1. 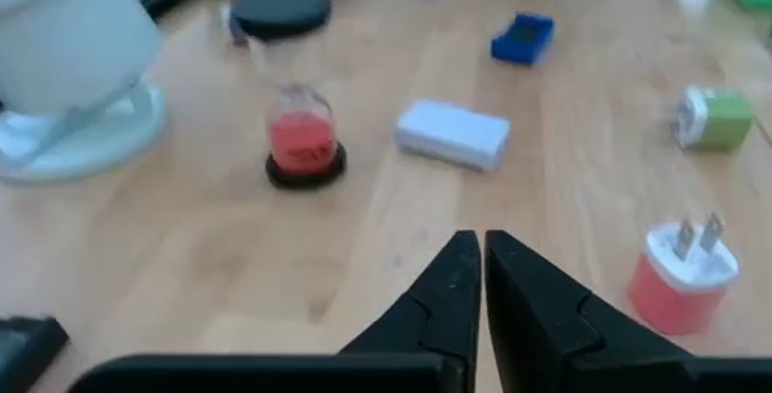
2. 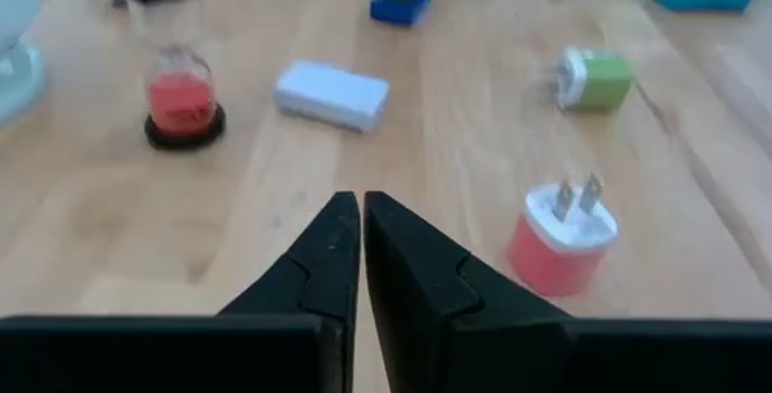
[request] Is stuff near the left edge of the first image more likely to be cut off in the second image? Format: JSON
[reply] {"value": "yes"}
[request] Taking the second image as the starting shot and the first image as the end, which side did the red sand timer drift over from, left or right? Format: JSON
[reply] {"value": "left"}
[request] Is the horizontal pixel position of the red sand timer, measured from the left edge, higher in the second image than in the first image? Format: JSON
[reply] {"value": "no"}
